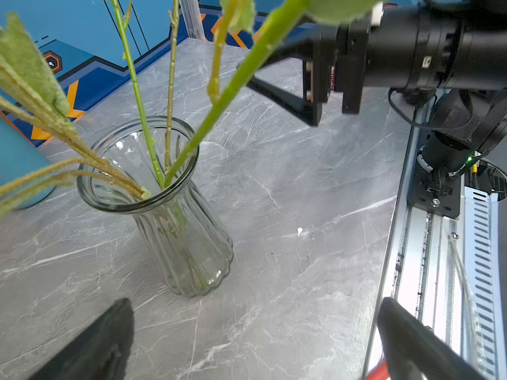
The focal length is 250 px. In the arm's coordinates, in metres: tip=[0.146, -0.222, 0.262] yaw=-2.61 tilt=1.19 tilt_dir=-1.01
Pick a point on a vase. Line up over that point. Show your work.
Vase: pixel (181, 228)
Where the gripper would land: (268, 375)
Offset right in the image ≈ -0.080 m
Offset up in the image ≈ 0.104 m
Image right, in the arm's axes = (cos(yaw), sin(yaw)) = (cos(-2.61), sin(-2.61)) = (-0.862, -0.507)
Image up, in the arm's axes = (-sin(yaw), cos(yaw)) = (0.507, -0.862)
Move = offset right * image right + offset up * image up = -0.080 * (-0.862, -0.507) + 0.104 * (0.507, -0.862) = (0.122, -0.049) m
New position = tip + move = (0.146, -0.222) + (0.122, -0.049) = (0.268, -0.271) m
Distance to move = sqrt(0.122^2 + (-0.049)^2) = 0.131 m
Lined up already (within 0.02 m)? 0.131 >= 0.02, so no
